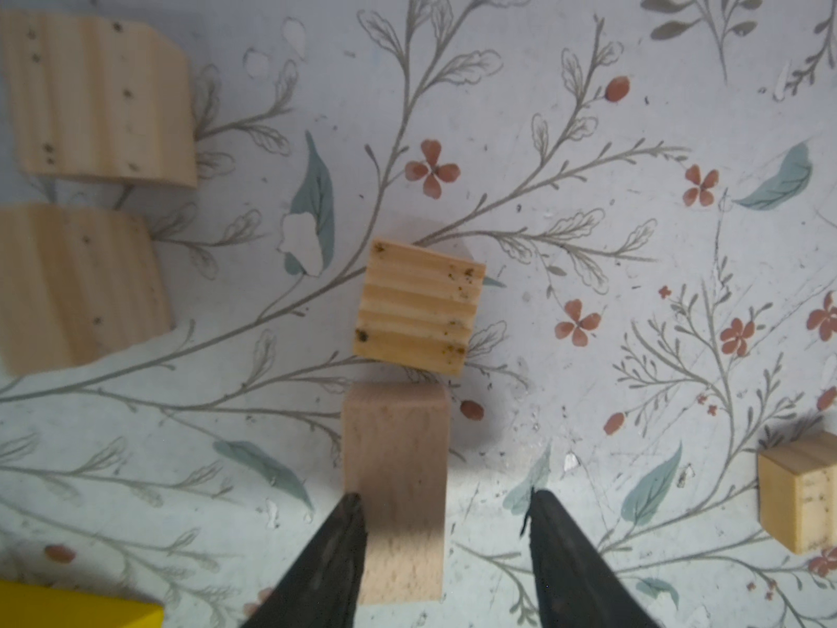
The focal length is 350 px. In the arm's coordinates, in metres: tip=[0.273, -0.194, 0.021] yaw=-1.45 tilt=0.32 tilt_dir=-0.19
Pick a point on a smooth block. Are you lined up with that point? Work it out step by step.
Smooth block: pixel (395, 435)
Spot straight below the gripper: (446, 500)
Offset right in the picture: about -0.014 m
Offset up in the picture: about 0.019 m
Picture right, in the arm's axes = (cos(yaw), sin(yaw)) = (cos(-1.45), sin(-1.45)) = (0.121, -0.993)
Picture up, in the arm's axes = (-sin(yaw), cos(yaw)) = (0.993, 0.121)
Move = offset right * picture right + offset up * picture up = -0.014 * (0.121, -0.993) + 0.019 * (0.993, 0.121) = (0.017, 0.016) m
Goal = tip + move = (0.273, -0.194) + (0.017, 0.016) = (0.290, -0.178) m
Distance to move = sqrt(0.017^2 + 0.016^2) = 0.023 m
Lined up (within 0.02 m)? 0.023 >= 0.02, so no
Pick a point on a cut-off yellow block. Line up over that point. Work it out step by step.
Cut-off yellow block: pixel (60, 606)
Spot straight below the gripper: (446, 500)
Offset right in the picture: about -0.111 m
Offset up in the picture: about -0.030 m
Picture right, in the arm's axes = (cos(yaw), sin(yaw)) = (cos(-1.45), sin(-1.45)) = (0.121, -0.993)
Picture up, in the arm's axes = (-sin(yaw), cos(yaw)) = (0.993, 0.121)
Move = offset right * picture right + offset up * picture up = -0.111 * (0.121, -0.993) + (-0.030) * (0.993, 0.121) = (-0.043, 0.107) m
Goal = tip + move = (0.273, -0.194) + (-0.043, 0.107) = (0.230, -0.087) m
Distance to move = sqrt((-0.043)^2 + 0.107^2) = 0.115 m
Lined up before the move (within 0.02 m)? 0.115 >= 0.02, so no
